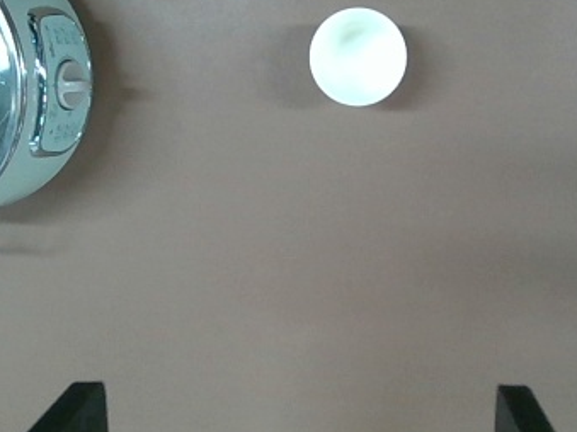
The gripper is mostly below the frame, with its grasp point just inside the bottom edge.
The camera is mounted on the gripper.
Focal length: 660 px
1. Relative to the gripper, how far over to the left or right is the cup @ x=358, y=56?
0.9 inches to the right
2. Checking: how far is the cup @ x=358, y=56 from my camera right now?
Roughly 21.0 inches
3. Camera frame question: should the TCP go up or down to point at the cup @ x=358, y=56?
Up
